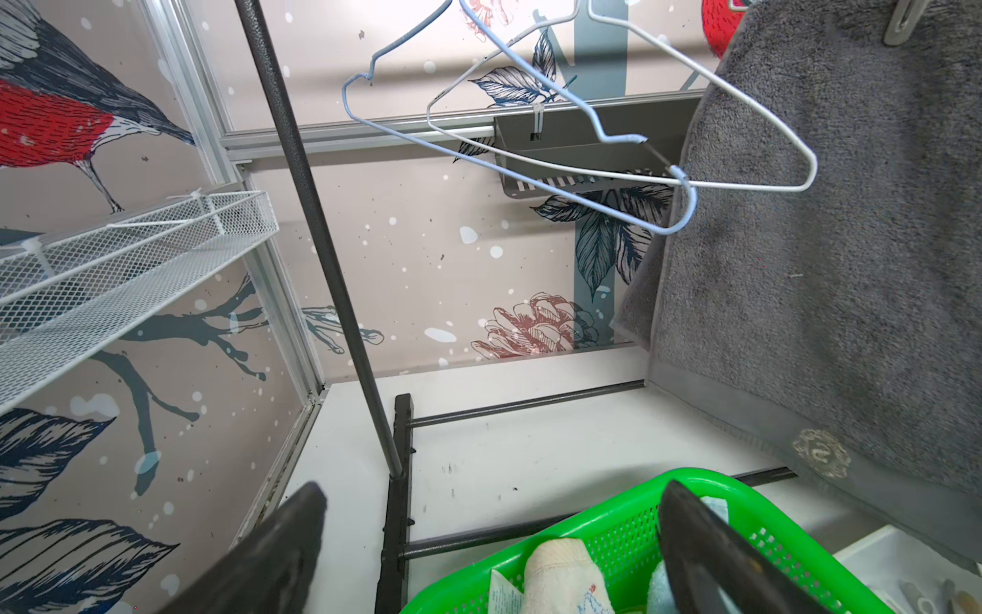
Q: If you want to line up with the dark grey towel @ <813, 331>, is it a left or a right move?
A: right
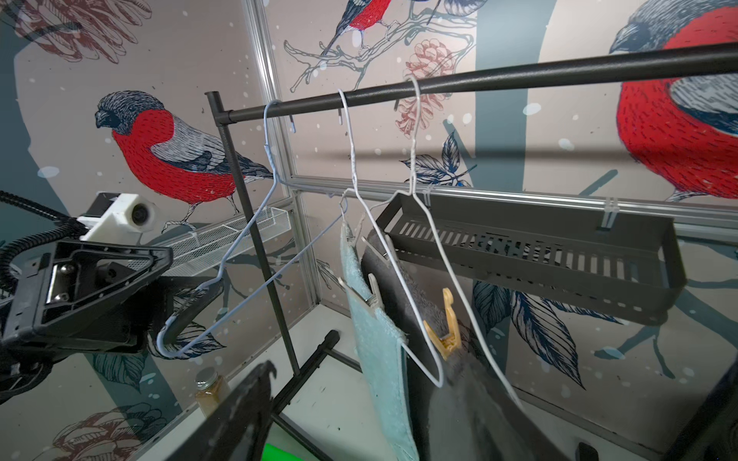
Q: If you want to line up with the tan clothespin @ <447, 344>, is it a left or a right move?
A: right
